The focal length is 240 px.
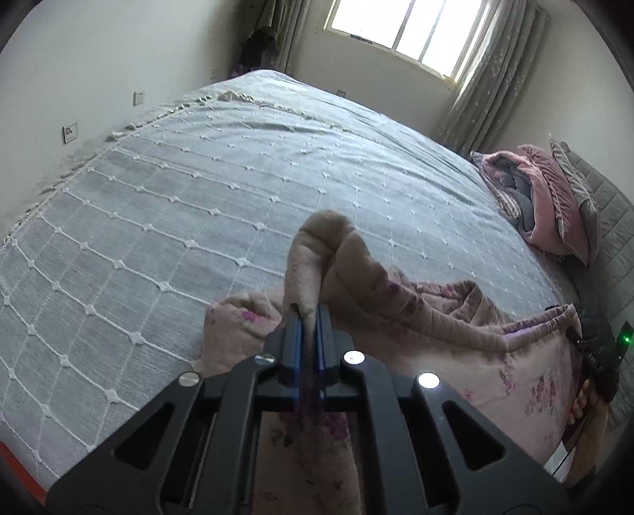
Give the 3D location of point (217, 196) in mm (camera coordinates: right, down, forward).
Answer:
(-140, -84, 350)

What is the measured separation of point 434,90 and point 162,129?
227.9 cm

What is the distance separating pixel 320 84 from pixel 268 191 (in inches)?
80.20

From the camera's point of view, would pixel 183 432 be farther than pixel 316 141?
No

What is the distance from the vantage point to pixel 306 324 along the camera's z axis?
0.105 m

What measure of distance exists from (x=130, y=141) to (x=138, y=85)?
37.07 inches

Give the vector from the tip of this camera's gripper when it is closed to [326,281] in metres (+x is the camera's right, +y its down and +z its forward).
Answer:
(0.010, -0.018, 0.005)

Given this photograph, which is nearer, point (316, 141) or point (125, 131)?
point (125, 131)

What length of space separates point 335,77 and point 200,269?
2.226m

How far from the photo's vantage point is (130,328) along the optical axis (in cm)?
18.8

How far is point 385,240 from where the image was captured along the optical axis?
0.408 meters

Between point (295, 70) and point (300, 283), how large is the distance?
234.2 cm

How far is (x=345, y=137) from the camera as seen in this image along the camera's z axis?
70.2 centimetres

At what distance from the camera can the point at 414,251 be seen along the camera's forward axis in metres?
0.413

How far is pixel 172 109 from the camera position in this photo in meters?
0.497

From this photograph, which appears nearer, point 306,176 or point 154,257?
point 154,257

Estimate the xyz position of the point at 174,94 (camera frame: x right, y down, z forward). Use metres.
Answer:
(-0.858, -1.009, 1.147)

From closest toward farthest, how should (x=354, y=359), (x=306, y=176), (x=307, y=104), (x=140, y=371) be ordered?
1. (x=354, y=359)
2. (x=140, y=371)
3. (x=306, y=176)
4. (x=307, y=104)

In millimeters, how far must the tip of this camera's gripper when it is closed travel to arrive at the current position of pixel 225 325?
97

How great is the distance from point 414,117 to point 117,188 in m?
2.359

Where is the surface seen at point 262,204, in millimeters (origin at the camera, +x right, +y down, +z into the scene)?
(-71, -73, 370)

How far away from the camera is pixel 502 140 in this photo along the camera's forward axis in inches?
62.33

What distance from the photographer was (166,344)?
19.3 centimetres

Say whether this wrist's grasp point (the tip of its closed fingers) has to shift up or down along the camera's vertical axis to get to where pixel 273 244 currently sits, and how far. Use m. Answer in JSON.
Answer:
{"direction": "up", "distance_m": 0.044}

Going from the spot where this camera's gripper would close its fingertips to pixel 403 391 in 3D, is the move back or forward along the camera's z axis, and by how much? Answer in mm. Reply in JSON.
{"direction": "back", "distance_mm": 67}

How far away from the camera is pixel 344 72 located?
173.2cm

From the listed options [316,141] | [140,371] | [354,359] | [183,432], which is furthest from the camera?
[316,141]
